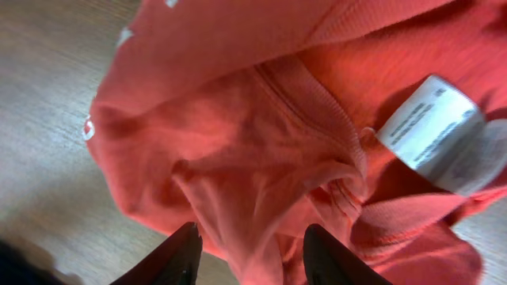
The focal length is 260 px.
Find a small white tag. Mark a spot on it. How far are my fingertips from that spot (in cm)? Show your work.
Where the fingertips would meet: pixel (250, 236), depth ≈ 9.5 cm
Small white tag: pixel (437, 134), depth ≈ 10.7 cm
Forward = object depth − fingertip depth = 10.7 − 9.5 = 1.2 cm
Right of the fingertips ≈ 7.8 cm
Down from the fingertips ≈ -3.8 cm
Distance = √(forward² + right² + down²) = √(1.2² + 7.8² + (-3.8)²) = 8.8 cm
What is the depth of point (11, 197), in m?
0.269
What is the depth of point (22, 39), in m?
0.210
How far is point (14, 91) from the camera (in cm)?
22.8
